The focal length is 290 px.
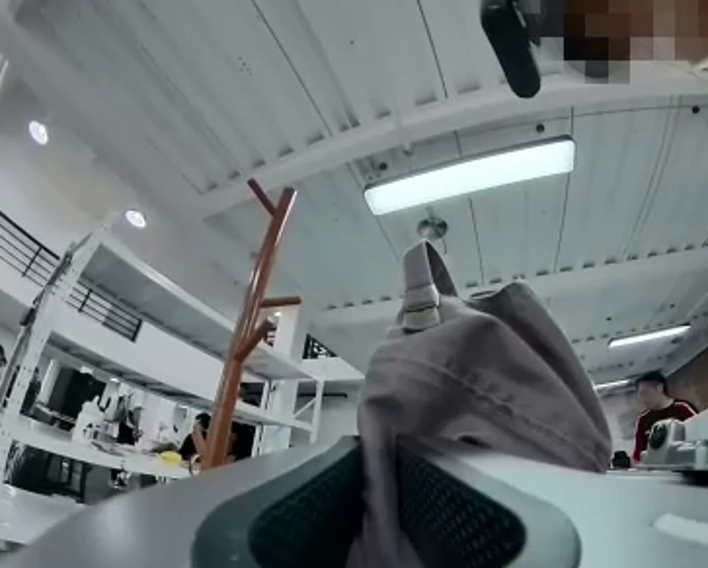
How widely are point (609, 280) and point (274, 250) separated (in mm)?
3250

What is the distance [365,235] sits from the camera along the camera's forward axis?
2.524m

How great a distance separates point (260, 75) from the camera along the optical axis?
1.471m

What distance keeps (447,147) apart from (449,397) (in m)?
1.948

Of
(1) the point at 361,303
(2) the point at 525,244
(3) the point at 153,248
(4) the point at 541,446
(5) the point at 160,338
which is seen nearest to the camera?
(4) the point at 541,446

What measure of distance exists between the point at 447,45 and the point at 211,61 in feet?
4.292

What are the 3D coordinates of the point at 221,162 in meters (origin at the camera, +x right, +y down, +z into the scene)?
(-0.984, -0.892, 2.016)

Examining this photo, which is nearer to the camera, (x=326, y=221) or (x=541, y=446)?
(x=541, y=446)

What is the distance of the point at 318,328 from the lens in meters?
3.704

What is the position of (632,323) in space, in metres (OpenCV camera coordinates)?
(3.989, 0.548, 3.191)

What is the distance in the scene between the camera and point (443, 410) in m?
0.108

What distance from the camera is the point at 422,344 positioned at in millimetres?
116

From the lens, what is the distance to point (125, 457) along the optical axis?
999 millimetres

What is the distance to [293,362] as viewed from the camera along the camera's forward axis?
2.317 meters

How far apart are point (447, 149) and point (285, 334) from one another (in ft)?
7.552

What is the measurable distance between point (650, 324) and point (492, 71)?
14.930ft

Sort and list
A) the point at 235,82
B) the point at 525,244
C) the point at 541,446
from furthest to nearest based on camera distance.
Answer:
the point at 525,244
the point at 235,82
the point at 541,446

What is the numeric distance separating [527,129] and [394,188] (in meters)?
0.932

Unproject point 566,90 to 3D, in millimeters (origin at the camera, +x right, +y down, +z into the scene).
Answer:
(1097, -1032, 1169)

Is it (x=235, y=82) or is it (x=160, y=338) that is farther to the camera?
(x=160, y=338)

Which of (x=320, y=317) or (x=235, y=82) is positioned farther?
(x=320, y=317)

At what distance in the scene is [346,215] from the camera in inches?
92.55

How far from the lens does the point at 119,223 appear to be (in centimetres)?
241.1
